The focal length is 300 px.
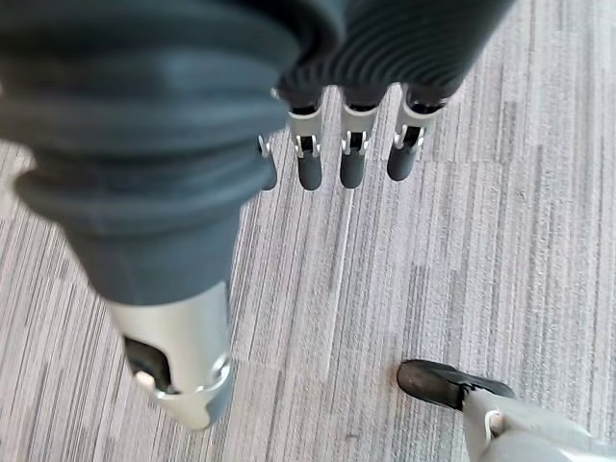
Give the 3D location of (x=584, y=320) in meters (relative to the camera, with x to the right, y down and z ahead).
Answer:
(0.490, 0.127, 0.509)

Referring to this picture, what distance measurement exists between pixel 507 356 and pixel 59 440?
1.070 metres

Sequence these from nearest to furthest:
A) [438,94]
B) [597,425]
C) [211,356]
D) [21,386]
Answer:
[211,356] → [438,94] → [597,425] → [21,386]

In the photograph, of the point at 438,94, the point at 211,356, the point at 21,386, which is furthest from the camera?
the point at 21,386

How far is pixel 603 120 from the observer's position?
54.7cm

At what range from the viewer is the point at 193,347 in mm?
70

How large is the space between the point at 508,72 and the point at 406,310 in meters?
0.515

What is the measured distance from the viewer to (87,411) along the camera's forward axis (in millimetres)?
777

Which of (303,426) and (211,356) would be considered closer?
(211,356)

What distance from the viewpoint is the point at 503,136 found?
1.929ft

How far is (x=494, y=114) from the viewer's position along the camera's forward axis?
600 mm

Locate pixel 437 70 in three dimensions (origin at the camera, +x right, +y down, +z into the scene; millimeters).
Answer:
(35, -42, 74)

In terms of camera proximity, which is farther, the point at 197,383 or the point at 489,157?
the point at 489,157

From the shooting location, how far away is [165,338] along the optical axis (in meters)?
0.067

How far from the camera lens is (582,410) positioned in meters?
0.492

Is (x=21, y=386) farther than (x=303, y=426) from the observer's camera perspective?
Yes

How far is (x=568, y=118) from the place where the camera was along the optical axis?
0.564 meters

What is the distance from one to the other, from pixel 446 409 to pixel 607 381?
25.8 cm

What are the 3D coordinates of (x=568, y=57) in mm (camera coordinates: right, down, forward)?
(532, -365, 579)

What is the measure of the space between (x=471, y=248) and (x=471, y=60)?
1.901ft

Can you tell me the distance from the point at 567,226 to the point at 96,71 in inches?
27.91

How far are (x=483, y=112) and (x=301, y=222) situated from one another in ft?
1.391

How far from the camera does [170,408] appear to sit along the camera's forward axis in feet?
0.264
